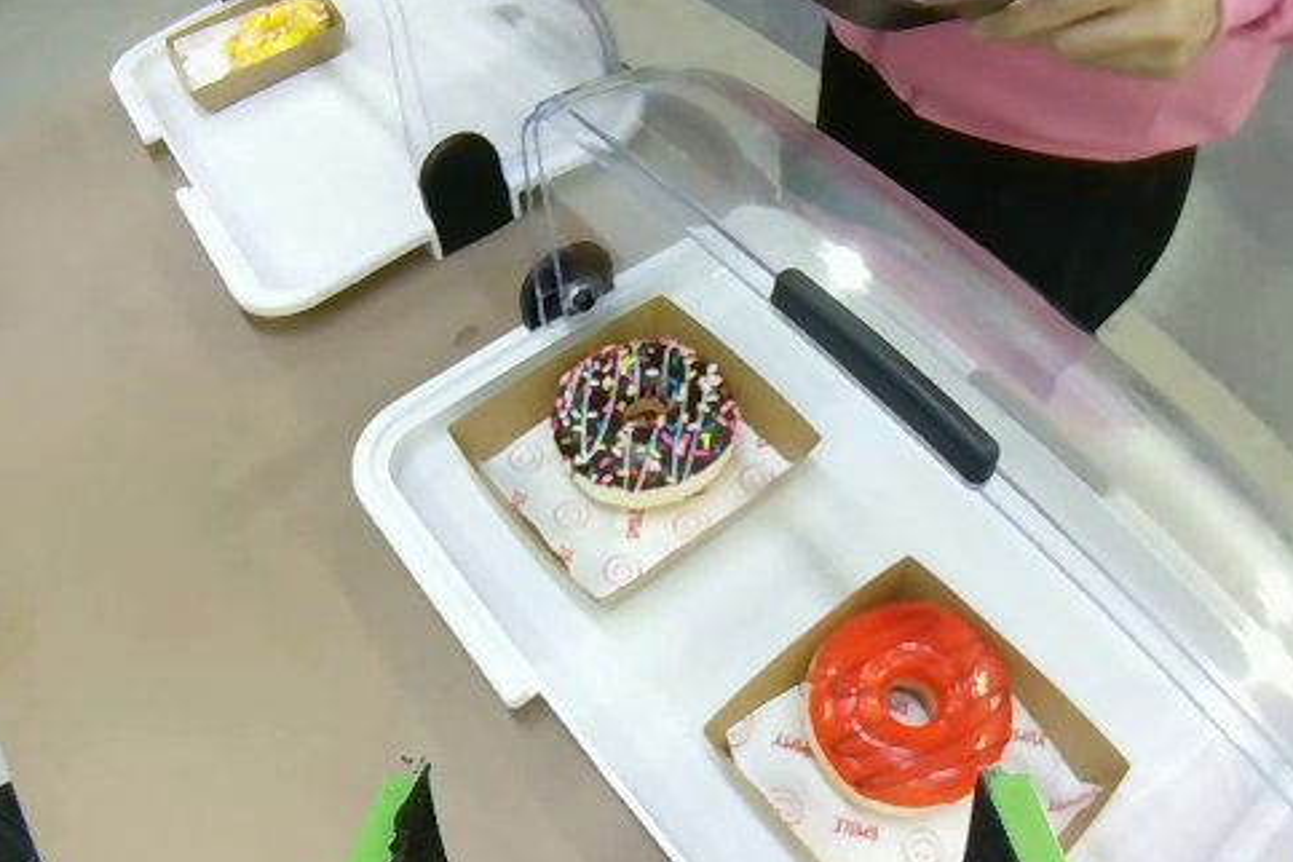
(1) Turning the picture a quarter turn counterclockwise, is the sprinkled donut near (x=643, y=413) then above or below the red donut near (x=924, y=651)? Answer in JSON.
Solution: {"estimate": "below"}
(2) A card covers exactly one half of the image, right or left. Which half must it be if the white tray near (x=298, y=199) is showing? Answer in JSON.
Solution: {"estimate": "right"}
